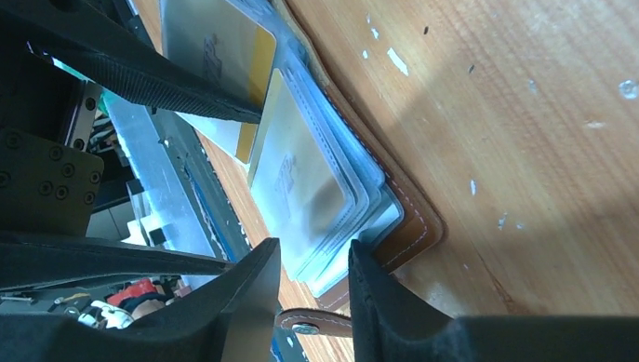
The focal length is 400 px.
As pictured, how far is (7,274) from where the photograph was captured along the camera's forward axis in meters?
0.124

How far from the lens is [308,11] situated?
0.133m

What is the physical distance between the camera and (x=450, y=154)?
0.334ft

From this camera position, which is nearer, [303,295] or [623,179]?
[623,179]

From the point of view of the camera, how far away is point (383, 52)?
109 millimetres

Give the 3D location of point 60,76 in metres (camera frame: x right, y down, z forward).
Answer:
(-0.113, -0.046, 0.178)

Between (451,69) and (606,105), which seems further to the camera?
(451,69)

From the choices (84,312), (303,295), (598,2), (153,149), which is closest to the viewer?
(598,2)

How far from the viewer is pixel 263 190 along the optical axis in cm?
18.2

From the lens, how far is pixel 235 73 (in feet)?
0.532

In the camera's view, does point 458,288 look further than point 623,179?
Yes

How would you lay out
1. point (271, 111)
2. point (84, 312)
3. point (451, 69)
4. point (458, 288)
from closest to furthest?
point (451, 69), point (458, 288), point (271, 111), point (84, 312)

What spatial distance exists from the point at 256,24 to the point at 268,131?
0.039 m

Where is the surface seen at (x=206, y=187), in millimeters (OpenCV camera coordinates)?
(-97, 6, 345)

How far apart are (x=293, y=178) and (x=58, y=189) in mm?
104

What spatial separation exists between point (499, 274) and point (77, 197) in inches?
6.86

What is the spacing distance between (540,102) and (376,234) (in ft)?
0.212

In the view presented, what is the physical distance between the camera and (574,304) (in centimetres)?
8.6

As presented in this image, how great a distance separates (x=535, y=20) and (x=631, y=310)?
0.193 feet

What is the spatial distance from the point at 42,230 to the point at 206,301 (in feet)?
0.398

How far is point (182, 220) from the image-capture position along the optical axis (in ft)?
1.648

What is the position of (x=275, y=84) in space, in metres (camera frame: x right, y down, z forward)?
(-0.015, -0.034, 0.142)

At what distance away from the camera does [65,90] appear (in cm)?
18.0
